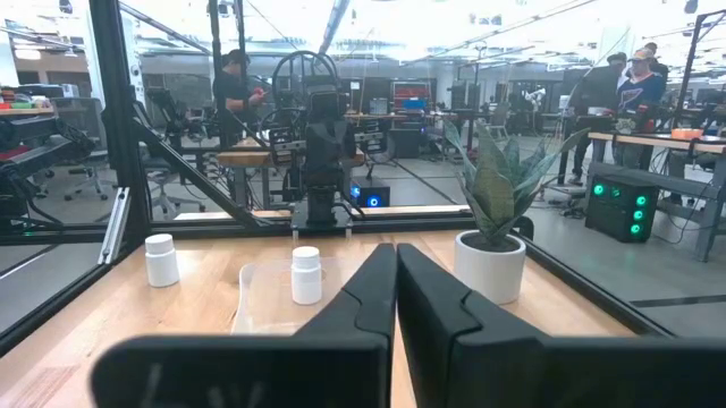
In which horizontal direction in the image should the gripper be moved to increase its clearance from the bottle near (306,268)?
right
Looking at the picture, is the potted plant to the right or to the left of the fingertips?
right
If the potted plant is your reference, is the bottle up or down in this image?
down
